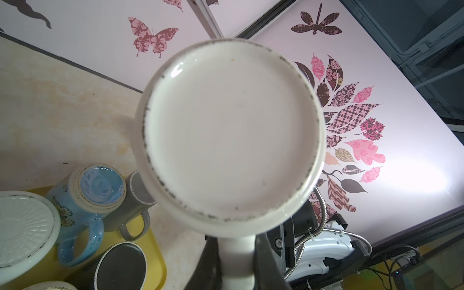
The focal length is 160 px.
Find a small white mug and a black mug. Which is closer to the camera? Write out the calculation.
Small white mug: at (229, 131), depth ≈ 6.2 cm
Black mug: at (116, 270), depth ≈ 23.9 cm
Depths: 6.2 < 23.9
Answer: small white mug
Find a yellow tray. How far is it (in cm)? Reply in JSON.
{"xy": [47, 271], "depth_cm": 24.5}
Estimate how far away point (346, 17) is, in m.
0.699
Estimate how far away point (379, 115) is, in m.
0.643
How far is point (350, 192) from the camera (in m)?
0.656
